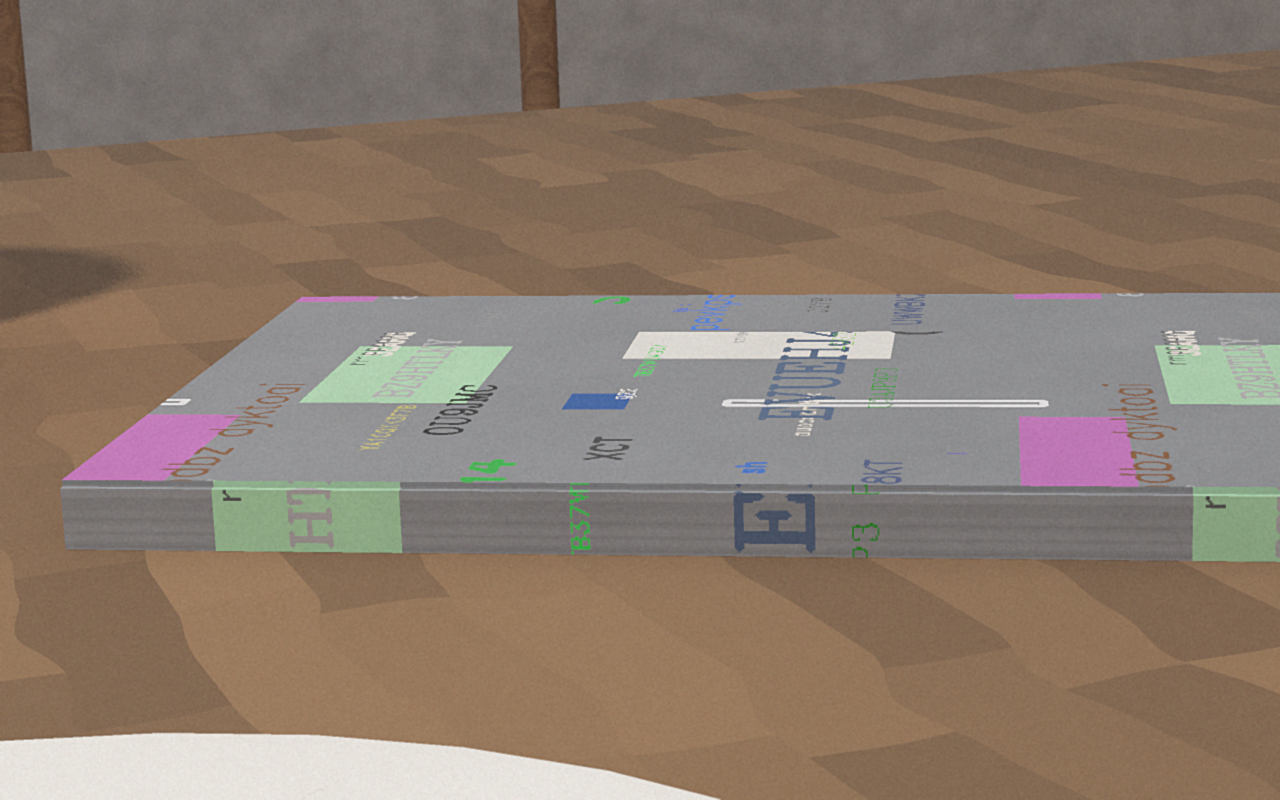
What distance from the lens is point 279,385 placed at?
414mm

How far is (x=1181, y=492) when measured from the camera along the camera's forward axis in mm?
339

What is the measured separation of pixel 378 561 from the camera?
0.35m

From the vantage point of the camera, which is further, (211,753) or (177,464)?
(177,464)

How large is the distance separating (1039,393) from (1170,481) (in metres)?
0.05

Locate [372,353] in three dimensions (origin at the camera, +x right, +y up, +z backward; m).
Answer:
(-0.046, 0.008, -0.435)

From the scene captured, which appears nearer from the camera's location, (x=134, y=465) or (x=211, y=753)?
(x=211, y=753)

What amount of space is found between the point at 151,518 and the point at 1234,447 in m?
0.15

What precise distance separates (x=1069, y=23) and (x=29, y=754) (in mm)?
3525

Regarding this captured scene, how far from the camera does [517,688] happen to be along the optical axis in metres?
0.30

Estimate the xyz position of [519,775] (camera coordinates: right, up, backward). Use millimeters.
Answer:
(-11, -34, -230)

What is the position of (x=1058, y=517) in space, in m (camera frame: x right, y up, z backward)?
(0.056, -0.016, -0.341)

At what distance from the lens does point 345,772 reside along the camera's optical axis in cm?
23.4

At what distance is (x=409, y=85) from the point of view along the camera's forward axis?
11.641 feet

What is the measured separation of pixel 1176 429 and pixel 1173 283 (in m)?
0.16

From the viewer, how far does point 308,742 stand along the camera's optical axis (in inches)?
9.43

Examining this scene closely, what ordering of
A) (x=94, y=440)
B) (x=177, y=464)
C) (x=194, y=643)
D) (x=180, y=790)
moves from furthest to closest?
(x=94, y=440) → (x=177, y=464) → (x=194, y=643) → (x=180, y=790)

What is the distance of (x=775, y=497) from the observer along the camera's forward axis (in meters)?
0.35

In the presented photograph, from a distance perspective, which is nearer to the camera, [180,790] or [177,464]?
[180,790]

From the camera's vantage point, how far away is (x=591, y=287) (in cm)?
53.7

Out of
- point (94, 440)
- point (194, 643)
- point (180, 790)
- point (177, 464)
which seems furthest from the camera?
point (94, 440)

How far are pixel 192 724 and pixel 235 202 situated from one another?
38.6 cm
